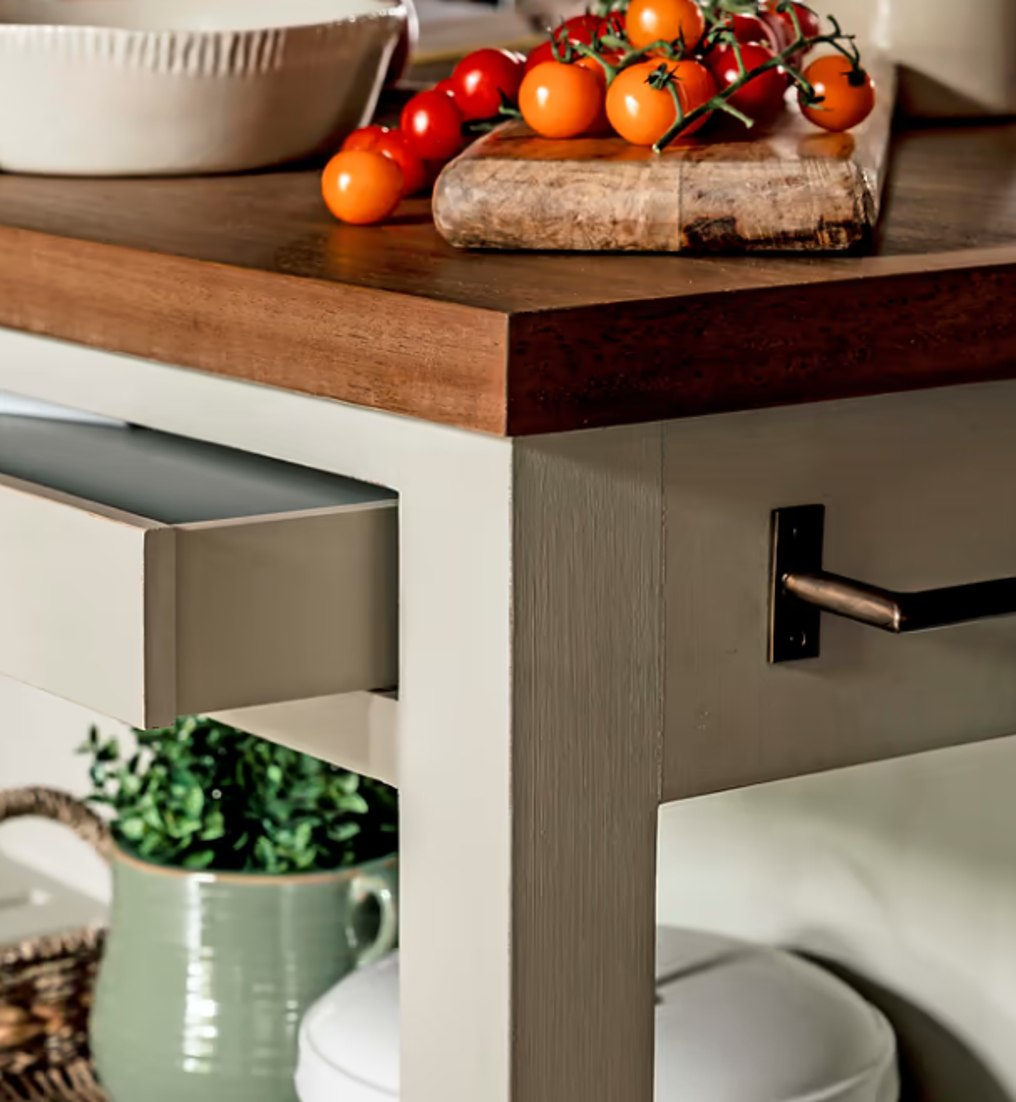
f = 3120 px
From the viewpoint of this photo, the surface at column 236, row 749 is 157 cm away.
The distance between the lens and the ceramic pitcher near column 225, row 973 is 151 cm.
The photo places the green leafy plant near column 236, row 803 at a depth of 156 cm.
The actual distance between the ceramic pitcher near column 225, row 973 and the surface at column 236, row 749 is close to 12 cm.
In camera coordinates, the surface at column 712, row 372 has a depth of 102 cm.
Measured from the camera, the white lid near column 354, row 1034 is 135 cm away.
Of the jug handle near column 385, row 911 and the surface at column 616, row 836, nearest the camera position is the surface at column 616, row 836.
